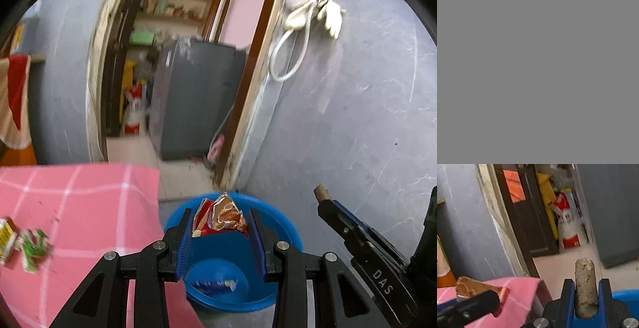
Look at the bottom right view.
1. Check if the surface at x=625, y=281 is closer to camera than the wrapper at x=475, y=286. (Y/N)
N.
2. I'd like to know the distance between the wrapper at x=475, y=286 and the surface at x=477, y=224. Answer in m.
About 0.671 m.
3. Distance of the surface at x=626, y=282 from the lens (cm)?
About 99.4 cm.
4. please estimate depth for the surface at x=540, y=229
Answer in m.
About 1.632 m.
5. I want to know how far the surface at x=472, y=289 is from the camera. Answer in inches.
About 6.7 in.
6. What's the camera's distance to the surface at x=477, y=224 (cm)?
About 80.1 cm.
